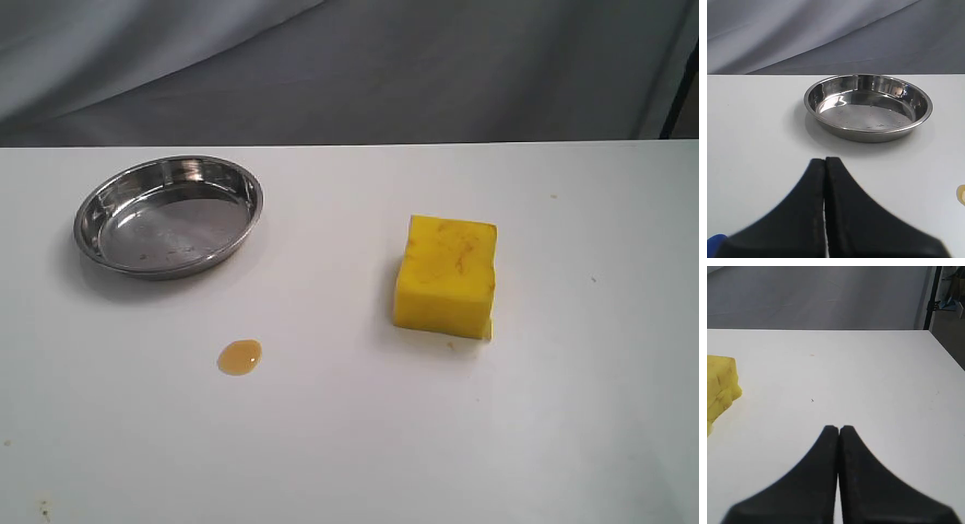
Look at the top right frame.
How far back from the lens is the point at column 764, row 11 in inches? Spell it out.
thirty-nine inches
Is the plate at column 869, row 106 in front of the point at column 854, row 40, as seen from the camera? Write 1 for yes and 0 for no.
1
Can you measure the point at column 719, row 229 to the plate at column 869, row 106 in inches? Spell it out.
fourteen inches
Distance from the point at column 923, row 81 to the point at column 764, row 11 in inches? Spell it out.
twenty-seven inches
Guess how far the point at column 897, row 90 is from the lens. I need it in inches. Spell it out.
twenty-two inches
